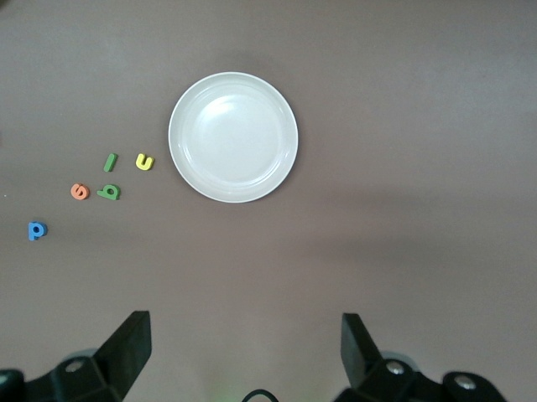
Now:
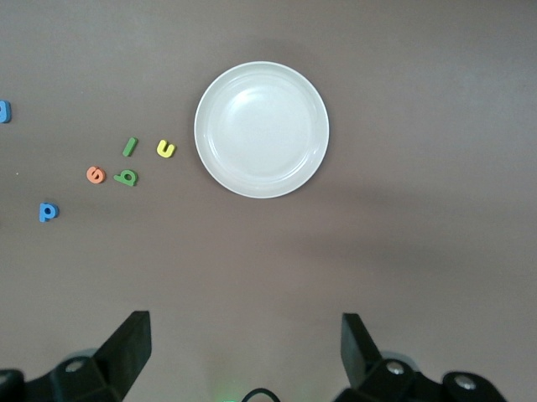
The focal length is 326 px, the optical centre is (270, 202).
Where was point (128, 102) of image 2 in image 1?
[105, 120]
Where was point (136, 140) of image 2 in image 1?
[115, 155]
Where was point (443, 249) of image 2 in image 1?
[422, 240]
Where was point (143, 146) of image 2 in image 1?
[122, 160]
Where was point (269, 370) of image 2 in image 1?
[263, 372]
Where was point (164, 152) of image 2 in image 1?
[142, 165]
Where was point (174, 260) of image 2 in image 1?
[160, 269]
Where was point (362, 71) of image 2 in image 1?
[325, 74]
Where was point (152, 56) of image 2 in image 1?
[124, 75]
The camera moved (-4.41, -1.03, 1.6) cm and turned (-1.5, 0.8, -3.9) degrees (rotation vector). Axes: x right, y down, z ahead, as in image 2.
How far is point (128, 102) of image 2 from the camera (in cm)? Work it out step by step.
Same point in image 1: (105, 120)
Lens distortion: small
Corrected for the turn = (105, 120) rotated by (1.5, -0.8, 3.9) degrees = (104, 99)
Disparity in x = 104 - 128 = -24 px
Pixels from centre = 104 - 270 = -166 px
Depth = (focal length × move right - pixels from centre × move ahead) / disparity = (326 × (-4.41) - (-166) × 1.6) / (-24) = (-1437.66 - (-265.6)) / (-24) = -1172.06 / (-24) = 48.8 cm
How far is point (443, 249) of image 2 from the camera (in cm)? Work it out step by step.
Same point in image 1: (422, 240)
Lens distortion: small
Corrected for the turn = (422, 240) rotated by (1.5, -0.8, 3.9) degrees = (413, 241)
Disparity in x = 413 - 443 = -30 px
Pixels from centre = 413 - 270 = 143 px
Depth = (focal length × move right - pixels from centre × move ahead) / disparity = (326 × (-4.41) - 143 × 1.6) / (-30) = (-1437.66 - 228.8) / (-30) = -1666.46 / (-30) = 55.5 cm
